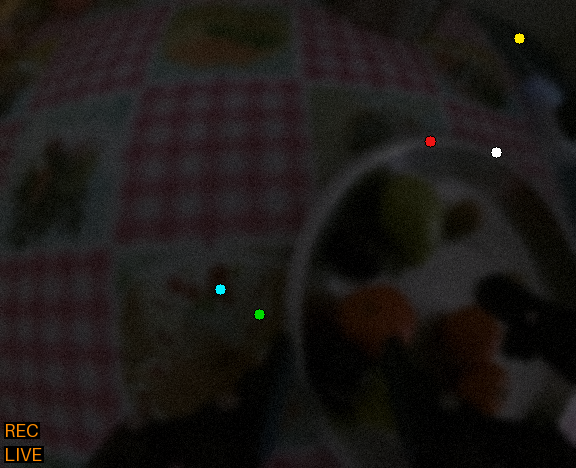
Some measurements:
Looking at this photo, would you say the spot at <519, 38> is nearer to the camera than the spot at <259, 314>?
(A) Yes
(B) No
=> (B)
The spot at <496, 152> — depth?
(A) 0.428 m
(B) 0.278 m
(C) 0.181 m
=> (C)
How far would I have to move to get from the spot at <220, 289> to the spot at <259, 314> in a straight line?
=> 0.025 m
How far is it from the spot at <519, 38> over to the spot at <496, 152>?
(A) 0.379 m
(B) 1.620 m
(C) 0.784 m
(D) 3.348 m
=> (A)
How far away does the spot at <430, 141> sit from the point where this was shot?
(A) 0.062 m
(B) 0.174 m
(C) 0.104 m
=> (B)
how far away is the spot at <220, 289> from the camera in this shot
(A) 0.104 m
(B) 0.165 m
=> (B)
